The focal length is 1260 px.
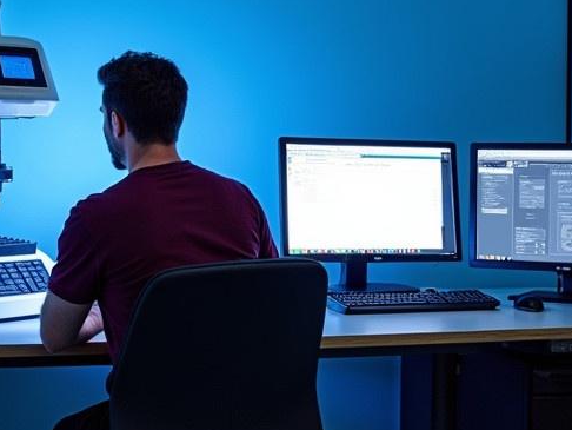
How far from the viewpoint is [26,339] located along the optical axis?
2.41m

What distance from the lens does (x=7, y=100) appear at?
259cm

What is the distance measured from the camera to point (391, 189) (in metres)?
3.21

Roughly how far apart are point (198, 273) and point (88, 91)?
4.56ft

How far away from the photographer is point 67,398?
333cm

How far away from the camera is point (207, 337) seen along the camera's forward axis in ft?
6.91

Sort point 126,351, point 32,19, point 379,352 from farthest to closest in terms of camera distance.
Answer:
point 32,19 → point 379,352 → point 126,351

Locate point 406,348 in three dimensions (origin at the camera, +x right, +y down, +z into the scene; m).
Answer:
(0.25, 0.28, 2.63)

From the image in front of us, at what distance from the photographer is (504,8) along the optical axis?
12.1 ft

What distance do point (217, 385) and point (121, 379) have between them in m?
0.16

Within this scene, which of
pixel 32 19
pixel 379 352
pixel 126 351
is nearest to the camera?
pixel 126 351

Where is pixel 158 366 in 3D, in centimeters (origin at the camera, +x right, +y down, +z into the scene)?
(-22, 26, 212)

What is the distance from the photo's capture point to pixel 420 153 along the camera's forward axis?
3238 millimetres

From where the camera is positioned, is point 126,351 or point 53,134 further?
point 53,134

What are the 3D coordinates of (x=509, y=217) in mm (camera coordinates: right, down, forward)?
(570, 7, 3232)

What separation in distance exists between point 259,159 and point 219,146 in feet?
0.39

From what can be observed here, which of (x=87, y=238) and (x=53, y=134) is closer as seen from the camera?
(x=87, y=238)

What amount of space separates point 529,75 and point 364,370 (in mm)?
986

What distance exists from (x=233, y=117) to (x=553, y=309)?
3.31 feet

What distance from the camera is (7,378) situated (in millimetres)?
3287

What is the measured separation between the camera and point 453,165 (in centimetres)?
326

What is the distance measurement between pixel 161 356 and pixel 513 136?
188cm
